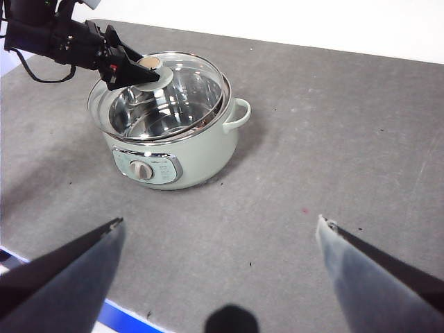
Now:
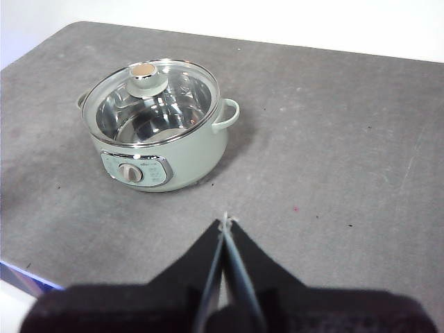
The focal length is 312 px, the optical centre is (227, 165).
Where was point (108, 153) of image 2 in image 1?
[120, 150]
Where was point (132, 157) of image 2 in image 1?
[142, 154]
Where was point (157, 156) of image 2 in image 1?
[168, 154]
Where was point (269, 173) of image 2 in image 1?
[279, 174]
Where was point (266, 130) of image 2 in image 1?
[277, 130]
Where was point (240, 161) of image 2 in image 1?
[250, 161]
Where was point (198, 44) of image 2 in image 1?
[210, 44]
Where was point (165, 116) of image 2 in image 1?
[176, 114]
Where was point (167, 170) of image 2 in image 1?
[177, 168]
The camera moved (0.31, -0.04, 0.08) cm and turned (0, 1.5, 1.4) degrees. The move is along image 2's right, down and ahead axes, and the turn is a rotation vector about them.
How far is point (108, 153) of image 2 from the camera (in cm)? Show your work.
In image 1: (120, 150)
Lens distortion: small
Without the rotation = (120, 150) rotated by (0, -1.5, -1.4) degrees = (110, 153)
Disparity in x = 110 - 108 = 2 px, too small to triangulate
Estimated depth ~ 49.8 cm
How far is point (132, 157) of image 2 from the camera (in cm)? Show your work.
In image 1: (142, 154)
Lens distortion: small
Without the rotation = (142, 154) rotated by (0, -1.5, -1.4) degrees = (133, 156)
Disparity in x = 133 - 132 = 1 px, too small to triangulate
Estimated depth ~ 48.4 cm
